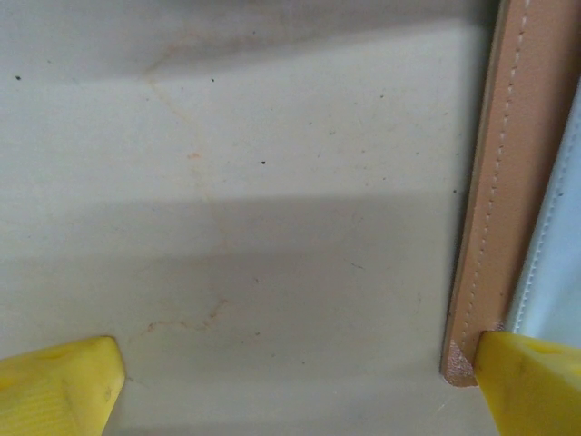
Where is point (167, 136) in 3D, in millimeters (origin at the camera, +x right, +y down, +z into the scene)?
(-25, -17, 73)

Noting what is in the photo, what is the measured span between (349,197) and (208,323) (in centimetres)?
4.6

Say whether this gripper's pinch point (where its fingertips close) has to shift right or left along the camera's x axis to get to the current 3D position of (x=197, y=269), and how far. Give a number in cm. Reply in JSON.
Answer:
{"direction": "left", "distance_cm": 2.3}

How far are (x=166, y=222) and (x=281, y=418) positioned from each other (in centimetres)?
6.3

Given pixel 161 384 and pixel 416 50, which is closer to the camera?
pixel 416 50

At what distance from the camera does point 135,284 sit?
0.274ft

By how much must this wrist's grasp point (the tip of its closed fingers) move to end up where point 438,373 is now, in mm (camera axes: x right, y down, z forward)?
(38, 7, 2)

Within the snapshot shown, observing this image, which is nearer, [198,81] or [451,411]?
[198,81]

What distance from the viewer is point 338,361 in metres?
0.093

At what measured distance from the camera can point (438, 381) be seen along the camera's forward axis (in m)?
0.097

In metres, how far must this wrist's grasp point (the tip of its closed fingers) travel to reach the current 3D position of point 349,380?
0.017

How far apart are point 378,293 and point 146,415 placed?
0.233 ft

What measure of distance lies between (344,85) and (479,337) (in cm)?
7.1

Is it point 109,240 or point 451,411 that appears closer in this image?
point 109,240

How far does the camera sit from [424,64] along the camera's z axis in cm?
7.0

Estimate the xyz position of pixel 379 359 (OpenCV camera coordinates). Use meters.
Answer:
(0.023, 0.037, 0.093)

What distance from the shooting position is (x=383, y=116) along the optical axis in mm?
73

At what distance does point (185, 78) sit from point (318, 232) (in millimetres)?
42

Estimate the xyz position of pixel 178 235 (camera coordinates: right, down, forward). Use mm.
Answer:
(-25, 4, 80)

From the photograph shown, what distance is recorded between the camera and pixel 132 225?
79mm

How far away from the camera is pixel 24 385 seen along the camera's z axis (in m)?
0.066

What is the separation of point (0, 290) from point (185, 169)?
5.4 cm

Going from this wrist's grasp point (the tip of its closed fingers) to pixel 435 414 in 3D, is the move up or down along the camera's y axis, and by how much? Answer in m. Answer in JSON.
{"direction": "down", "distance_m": 0.021}

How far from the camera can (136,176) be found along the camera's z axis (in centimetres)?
7.5

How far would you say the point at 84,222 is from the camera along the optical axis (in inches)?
3.08
